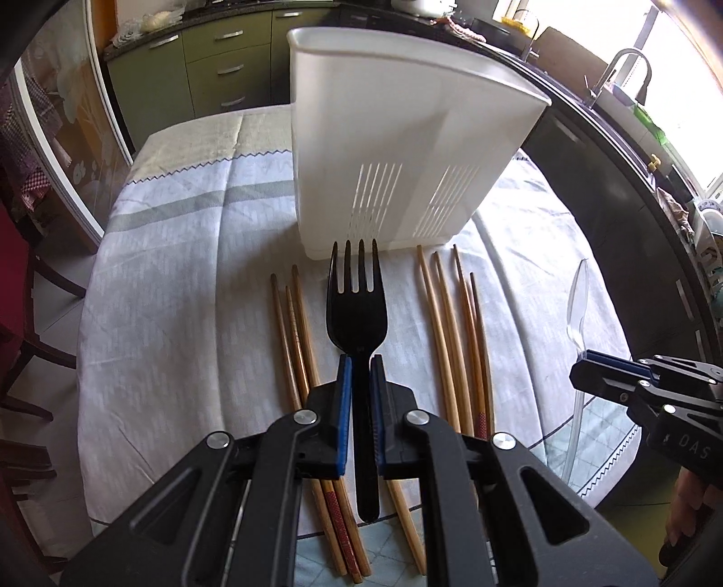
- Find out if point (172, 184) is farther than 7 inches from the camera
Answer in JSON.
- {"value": true}
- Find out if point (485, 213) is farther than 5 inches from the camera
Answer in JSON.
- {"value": true}
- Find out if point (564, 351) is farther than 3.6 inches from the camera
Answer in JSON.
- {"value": true}
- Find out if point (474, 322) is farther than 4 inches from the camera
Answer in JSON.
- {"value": true}
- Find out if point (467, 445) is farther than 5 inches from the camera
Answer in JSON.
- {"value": false}
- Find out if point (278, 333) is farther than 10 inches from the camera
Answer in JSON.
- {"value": false}
